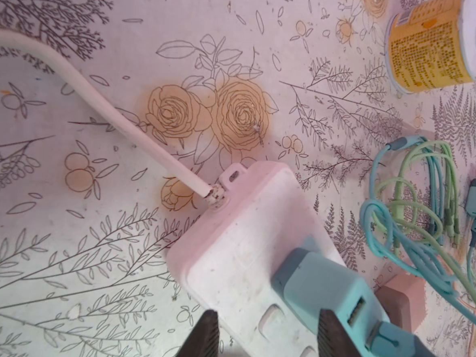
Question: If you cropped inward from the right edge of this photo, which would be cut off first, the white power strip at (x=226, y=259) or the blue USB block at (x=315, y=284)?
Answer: the blue USB block

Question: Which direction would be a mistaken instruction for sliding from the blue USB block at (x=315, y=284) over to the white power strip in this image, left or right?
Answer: right

